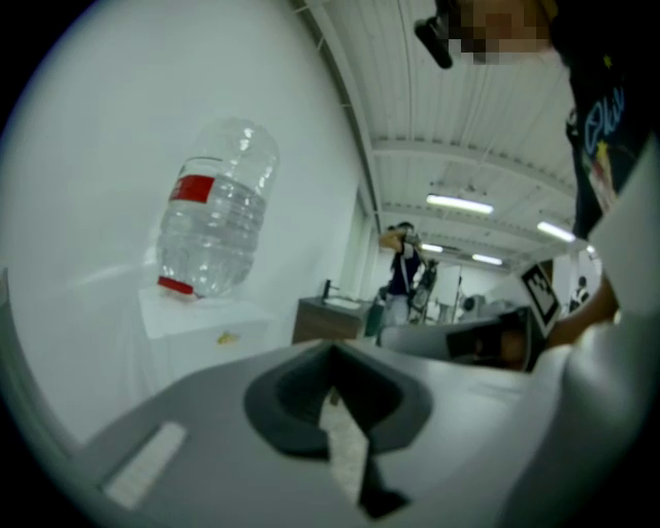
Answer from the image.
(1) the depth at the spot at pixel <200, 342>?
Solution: About 20.7 centimetres.
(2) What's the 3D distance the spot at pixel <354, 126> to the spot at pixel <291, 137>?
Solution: About 142.6 centimetres.
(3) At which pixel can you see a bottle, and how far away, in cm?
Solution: <217, 211>, 25.8 centimetres
